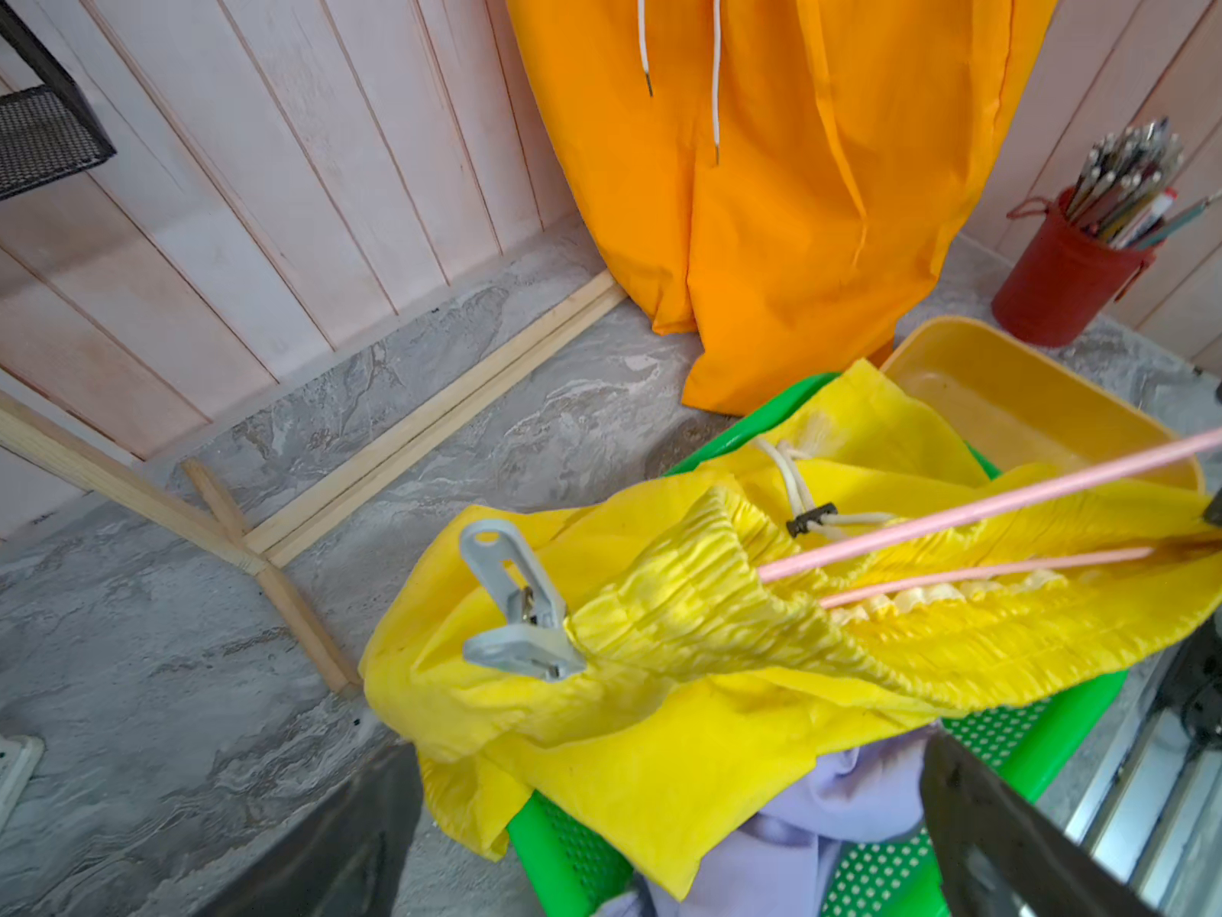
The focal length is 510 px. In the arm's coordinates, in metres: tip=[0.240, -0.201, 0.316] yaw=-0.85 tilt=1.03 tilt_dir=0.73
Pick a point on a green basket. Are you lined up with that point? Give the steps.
Green basket: pixel (887, 876)
Going straight down, the gripper lands at: (673, 794)
Error right in the picture ≈ 0.113 m
Error up in the picture ≈ -0.035 m
Picture right, in the arm's axes = (cos(yaw), sin(yaw)) = (cos(-0.85), sin(-0.85)) = (0.660, -0.751)
Picture up, in the arm's axes = (-sin(yaw), cos(yaw)) = (0.751, 0.660)
Move = error right × picture right + error up × picture up = 0.113 × (0.660, -0.751) + (-0.035) × (0.751, 0.660) = (0.048, -0.108) m
Goal = tip + move = (0.240, -0.201) + (0.048, -0.108) = (0.288, -0.309) m
Length of the move = √(0.048² + (-0.108)²) = 0.118 m
Lined up (within 0.02 m)? 0.118 ≥ 0.02, so no
